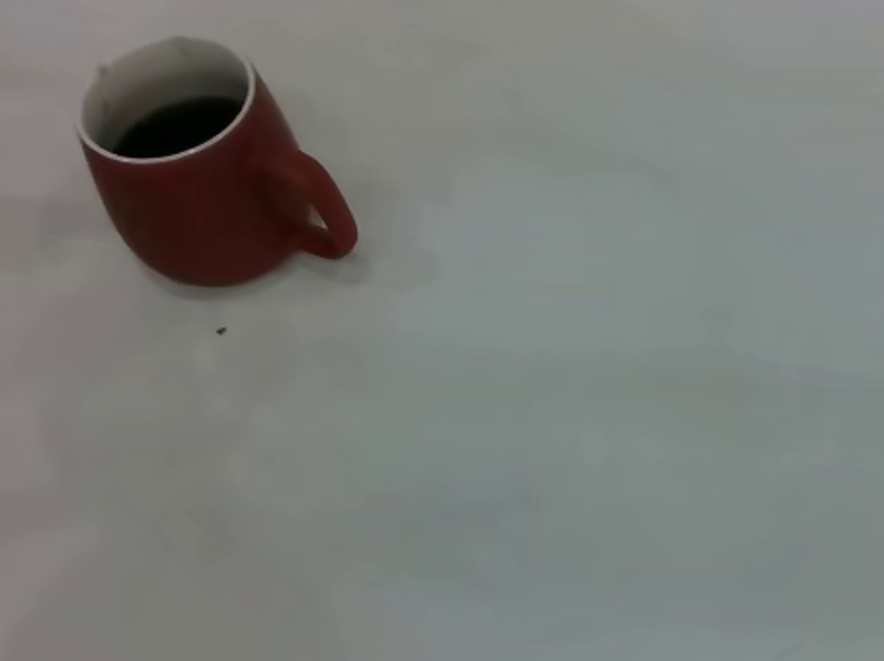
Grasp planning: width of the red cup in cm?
8.1cm

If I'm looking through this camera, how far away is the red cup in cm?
46.6cm

